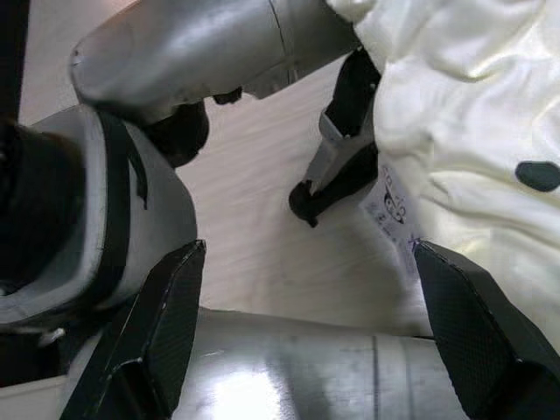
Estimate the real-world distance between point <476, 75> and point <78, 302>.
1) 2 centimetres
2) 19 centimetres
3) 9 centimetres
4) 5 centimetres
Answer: 2) 19 centimetres
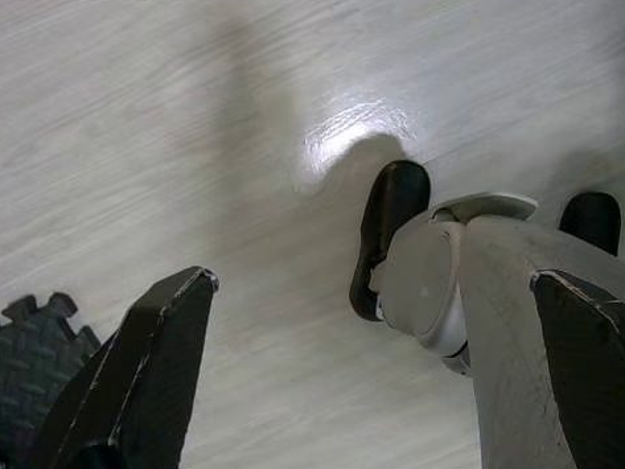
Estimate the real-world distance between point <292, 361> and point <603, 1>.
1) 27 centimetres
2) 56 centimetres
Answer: 2) 56 centimetres
